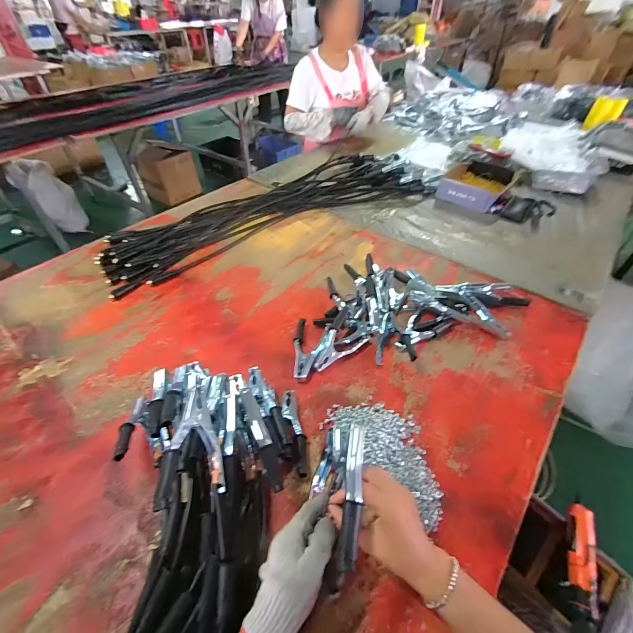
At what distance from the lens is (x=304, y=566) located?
33.5cm

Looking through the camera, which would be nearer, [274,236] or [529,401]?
[529,401]

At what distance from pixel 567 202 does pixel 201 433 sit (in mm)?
1452

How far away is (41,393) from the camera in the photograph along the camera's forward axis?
0.61 m

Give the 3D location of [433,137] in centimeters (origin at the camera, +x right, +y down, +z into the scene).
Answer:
(63.2, -96.7, 170.0)

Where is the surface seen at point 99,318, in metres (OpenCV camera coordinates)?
(-0.522, 0.005, 0.758)

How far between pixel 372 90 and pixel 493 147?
2.126 ft

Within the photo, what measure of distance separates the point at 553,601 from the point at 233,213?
122.9 centimetres

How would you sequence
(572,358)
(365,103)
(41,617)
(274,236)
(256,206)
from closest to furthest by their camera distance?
(41,617) → (572,358) → (274,236) → (256,206) → (365,103)

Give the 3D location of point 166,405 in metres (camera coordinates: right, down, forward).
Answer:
(-0.225, 0.133, 0.471)

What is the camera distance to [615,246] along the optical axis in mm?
922

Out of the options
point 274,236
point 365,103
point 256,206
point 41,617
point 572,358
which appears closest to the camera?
point 41,617

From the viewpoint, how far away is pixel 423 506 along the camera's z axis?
459 millimetres

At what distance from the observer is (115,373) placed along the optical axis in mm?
644

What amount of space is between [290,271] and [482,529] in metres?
0.67

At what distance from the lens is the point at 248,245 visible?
3.171 ft

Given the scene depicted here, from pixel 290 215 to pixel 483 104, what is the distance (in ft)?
4.89

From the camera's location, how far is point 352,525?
0.33m

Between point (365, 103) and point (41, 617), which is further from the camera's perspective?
point (365, 103)

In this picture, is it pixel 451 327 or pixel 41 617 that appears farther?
pixel 451 327

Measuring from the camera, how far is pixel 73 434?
55.4 cm

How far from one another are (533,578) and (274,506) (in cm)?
56.5

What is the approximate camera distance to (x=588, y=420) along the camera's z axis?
1.42m
